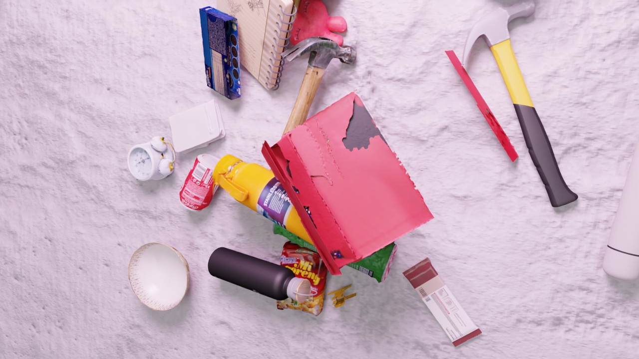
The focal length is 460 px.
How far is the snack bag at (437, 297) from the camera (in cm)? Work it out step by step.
Endpoints: (415, 264), (469, 339)
Physical span ≈ 16.3 cm
Span in pixels = √((469 − 415)² + (339 − 264)²) = 92 px
Depth = focal length × physical span ÷ span in pixels = 460 × 16.3 ÷ 92 = 81.5 cm
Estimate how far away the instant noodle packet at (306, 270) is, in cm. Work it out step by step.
Endpoints: (305, 247), (299, 310)
Physical span ≈ 12.1 cm
Span in pixels = √((305 − 299)² + (310 − 247)²) = 63 px
Depth = focal length × physical span ÷ span in pixels = 460 × 12.1 ÷ 63 = 88.3 cm
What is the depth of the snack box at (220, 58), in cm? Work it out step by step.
Endpoints: (217, 9), (225, 97)
Physical span ≈ 16.0 cm
Span in pixels = √((225 − 217)² + (97 − 9)²) = 88 px
Depth = focal length × physical span ÷ span in pixels = 460 × 16.0 ÷ 88 = 83.6 cm
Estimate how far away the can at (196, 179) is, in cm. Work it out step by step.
Endpoints: (214, 156), (188, 208)
Physical span ≈ 11.6 cm
Span in pixels = √((214 − 188)² + (208 − 156)²) = 58 px
Depth = focal length × physical span ÷ span in pixels = 460 × 11.6 ÷ 58 = 92.0 cm
